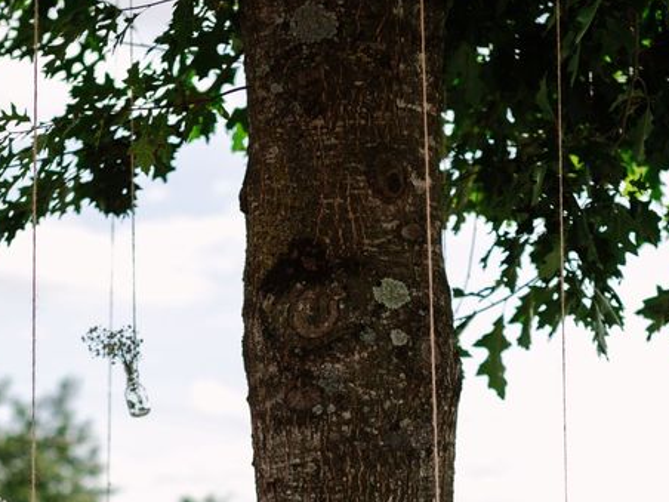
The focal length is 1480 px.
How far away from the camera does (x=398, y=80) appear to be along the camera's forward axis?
3484 mm

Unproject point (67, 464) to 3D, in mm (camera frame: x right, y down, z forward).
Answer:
(-7089, 5655, 39252)

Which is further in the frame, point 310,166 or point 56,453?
point 56,453

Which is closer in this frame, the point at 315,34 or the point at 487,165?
the point at 315,34

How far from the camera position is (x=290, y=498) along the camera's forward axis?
10.7 feet

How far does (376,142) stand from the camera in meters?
3.41

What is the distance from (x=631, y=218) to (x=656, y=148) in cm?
43

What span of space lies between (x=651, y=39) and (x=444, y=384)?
1745mm

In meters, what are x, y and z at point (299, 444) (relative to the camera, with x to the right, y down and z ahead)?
(-0.08, 0.43, 3.26)

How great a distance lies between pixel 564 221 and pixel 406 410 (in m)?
1.27

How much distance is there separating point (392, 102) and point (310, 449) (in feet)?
2.73

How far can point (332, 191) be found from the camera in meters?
3.37

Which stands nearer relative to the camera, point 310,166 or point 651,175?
point 310,166

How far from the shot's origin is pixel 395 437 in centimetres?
326

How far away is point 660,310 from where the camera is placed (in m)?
5.04

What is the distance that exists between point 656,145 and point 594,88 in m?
0.32

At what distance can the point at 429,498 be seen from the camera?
10.8 ft

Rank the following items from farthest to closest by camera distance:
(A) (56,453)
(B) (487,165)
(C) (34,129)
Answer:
1. (A) (56,453)
2. (B) (487,165)
3. (C) (34,129)

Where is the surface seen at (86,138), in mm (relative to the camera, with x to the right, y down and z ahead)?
(-731, -331, 4355)

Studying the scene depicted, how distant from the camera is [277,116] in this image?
3467 mm

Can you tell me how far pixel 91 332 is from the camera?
4.33m

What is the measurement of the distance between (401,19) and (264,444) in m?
1.06

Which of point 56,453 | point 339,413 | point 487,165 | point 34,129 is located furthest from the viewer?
point 56,453
